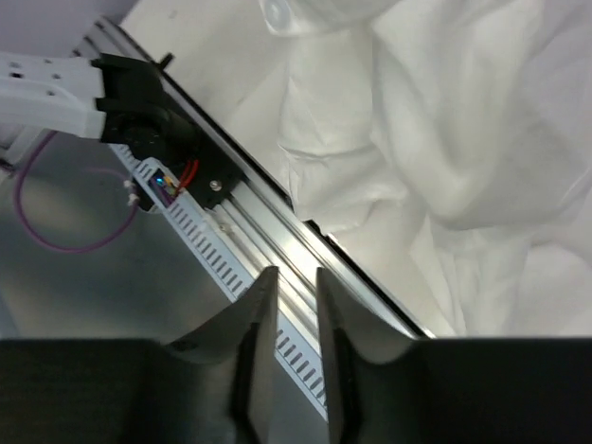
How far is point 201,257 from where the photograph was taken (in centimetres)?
46.6

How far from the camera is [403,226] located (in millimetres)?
387

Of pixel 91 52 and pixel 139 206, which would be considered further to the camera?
pixel 91 52

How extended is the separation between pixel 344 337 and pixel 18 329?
0.660 meters

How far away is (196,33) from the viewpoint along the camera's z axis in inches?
21.15

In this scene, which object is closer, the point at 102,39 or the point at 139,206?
the point at 139,206

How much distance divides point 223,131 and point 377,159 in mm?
295

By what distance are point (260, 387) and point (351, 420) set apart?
36 millimetres

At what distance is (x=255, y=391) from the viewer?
8.8cm

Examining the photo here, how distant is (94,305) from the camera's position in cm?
51.6

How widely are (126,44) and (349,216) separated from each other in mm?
461

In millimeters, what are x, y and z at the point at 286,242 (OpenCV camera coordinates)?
(-11, 24, 429)

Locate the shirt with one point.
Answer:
(467,121)

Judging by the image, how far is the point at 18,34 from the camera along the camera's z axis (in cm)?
56.3

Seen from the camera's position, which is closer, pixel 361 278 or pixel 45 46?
pixel 361 278

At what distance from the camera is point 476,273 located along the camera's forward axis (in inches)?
9.31

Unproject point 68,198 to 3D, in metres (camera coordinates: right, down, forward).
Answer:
(-0.350, -0.036, 0.572)

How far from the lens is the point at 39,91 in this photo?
334mm
